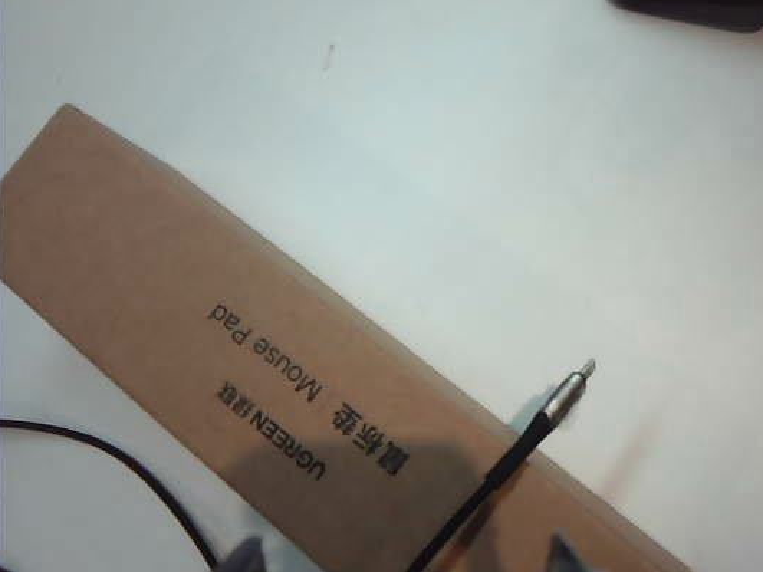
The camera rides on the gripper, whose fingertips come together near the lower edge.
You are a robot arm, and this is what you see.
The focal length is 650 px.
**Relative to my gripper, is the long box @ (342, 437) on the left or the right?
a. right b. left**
b

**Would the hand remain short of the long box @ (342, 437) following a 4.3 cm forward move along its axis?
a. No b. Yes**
b

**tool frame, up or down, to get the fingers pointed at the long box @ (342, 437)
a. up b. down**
b

